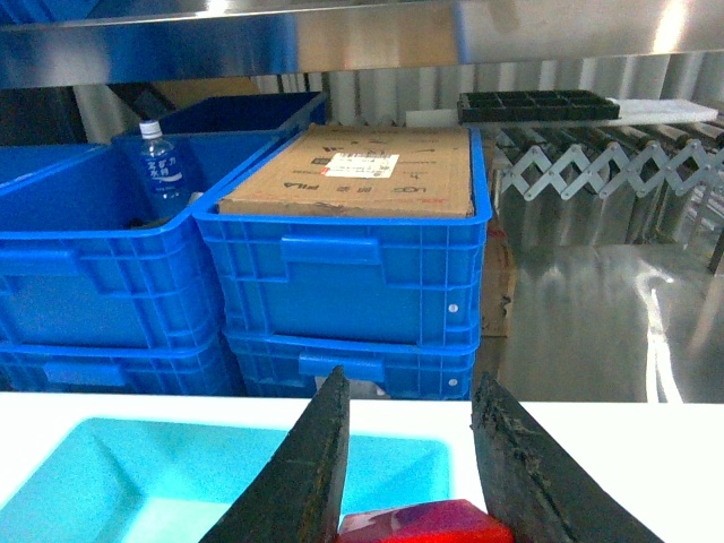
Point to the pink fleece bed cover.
not in the image

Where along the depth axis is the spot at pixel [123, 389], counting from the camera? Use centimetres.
58.1

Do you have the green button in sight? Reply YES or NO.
NO

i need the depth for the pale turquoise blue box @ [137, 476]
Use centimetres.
41.5

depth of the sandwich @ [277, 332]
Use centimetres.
no sandwich in this image

